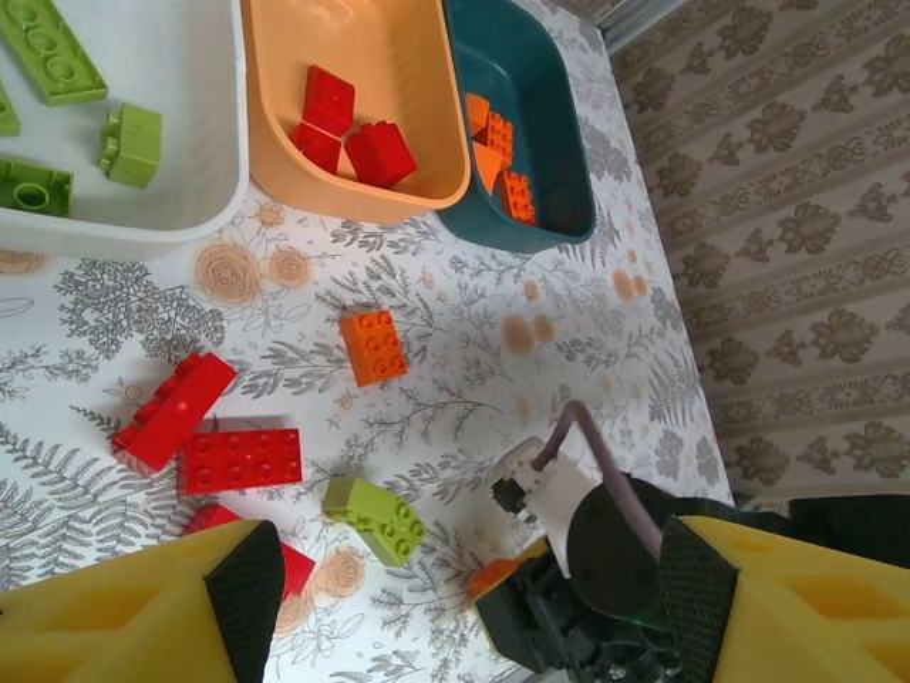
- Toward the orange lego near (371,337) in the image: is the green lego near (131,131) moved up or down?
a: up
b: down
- b
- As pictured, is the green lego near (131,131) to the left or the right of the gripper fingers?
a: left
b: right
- a
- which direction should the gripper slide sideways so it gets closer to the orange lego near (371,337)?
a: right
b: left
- b
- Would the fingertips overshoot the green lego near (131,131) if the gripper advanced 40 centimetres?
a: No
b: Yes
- b
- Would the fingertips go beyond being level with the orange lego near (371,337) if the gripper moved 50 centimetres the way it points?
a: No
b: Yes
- b
